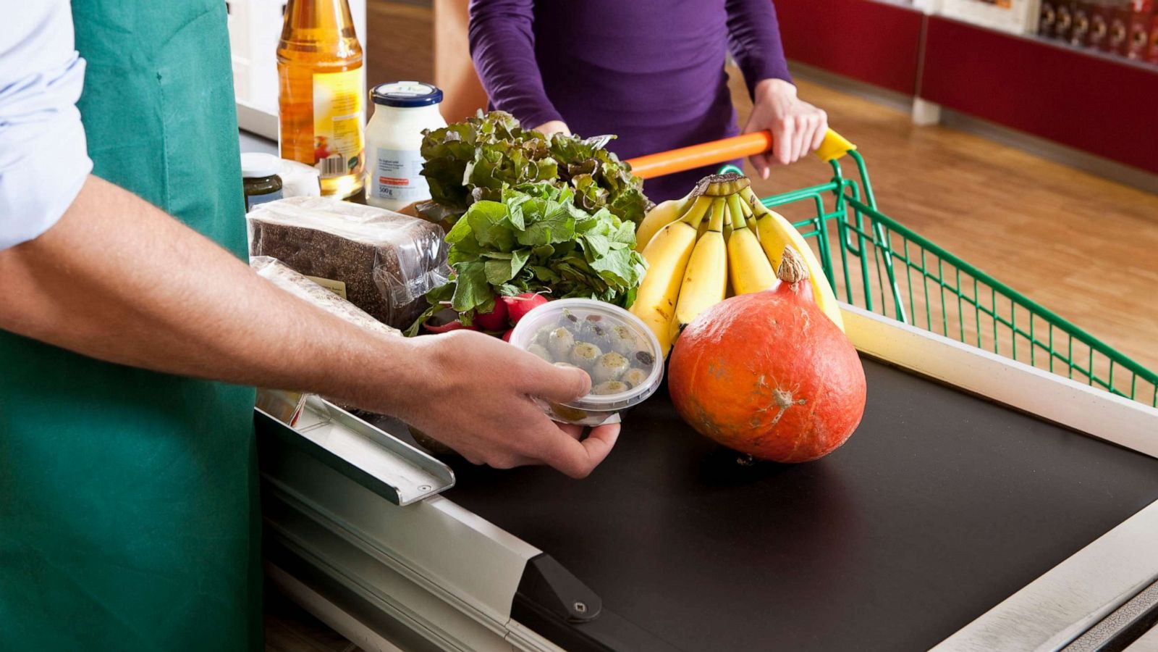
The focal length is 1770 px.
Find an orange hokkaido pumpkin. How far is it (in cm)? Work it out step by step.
Pixel: (770, 372)
Opposite edges: (680, 337), (863, 412)
Apparent size = √((863 − 680)² + (412 − 337)²) = 198 px
True size ≈ 16.6 cm
Distance from the camera = focal length × true size ÷ apparent size = 1770 × 16.6 ÷ 198 = 148.4 cm
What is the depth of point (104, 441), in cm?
135.7
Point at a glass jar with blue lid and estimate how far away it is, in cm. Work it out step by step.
Pixel: (399, 142)
Opposite edges: (389, 209), (410, 81)
Apparent size = √((410 − 389)² + (209 − 81)²) = 130 px
True size ≈ 13.8 cm
Distance from the camera = focal length × true size ÷ apparent size = 1770 × 13.8 ÷ 130 = 187.9 cm
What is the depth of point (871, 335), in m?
1.735
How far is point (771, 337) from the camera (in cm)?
148.4
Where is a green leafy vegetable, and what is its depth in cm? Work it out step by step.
Pixel: (538, 252)
Opposite edges: (449, 261), (635, 243)
Apparent size = √((635 − 449)² + (261 − 243)²) = 187 px
True size ≈ 16.9 cm
Distance from the camera = focal length × true size ÷ apparent size = 1770 × 16.9 ÷ 187 = 160.0 cm
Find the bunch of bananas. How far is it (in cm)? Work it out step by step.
Pixel: (715, 254)
Opposite edges: (648, 268), (800, 235)
Apparent size = √((800 − 648)² + (268 − 235)²) = 156 px
True size ≈ 15.0 cm
Distance from the camera = focal length × true size ÷ apparent size = 1770 × 15.0 ÷ 156 = 170.2 cm
